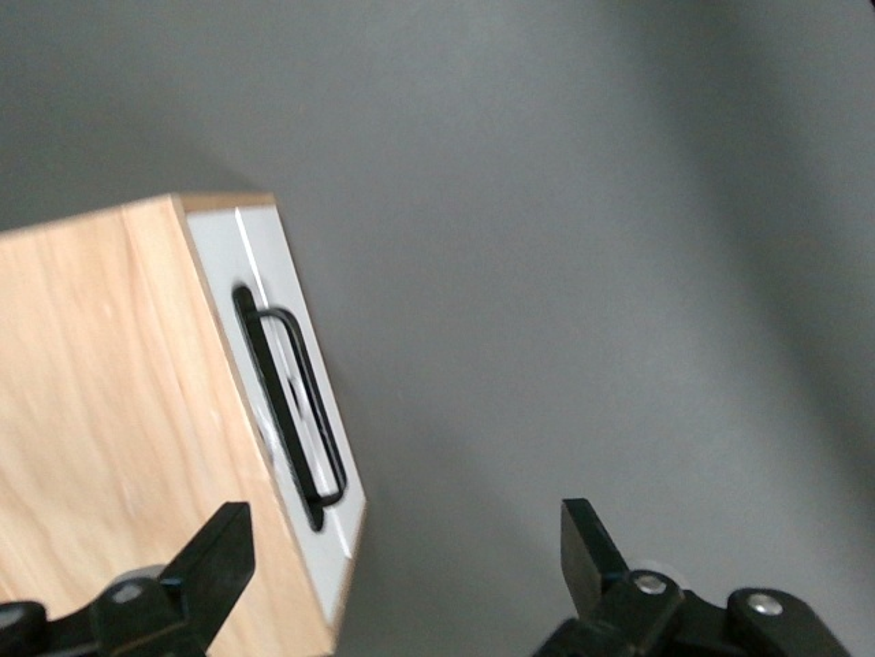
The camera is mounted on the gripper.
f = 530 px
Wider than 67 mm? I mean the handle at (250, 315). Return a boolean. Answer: False
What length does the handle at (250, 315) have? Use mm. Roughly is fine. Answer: 166 mm, roughly.
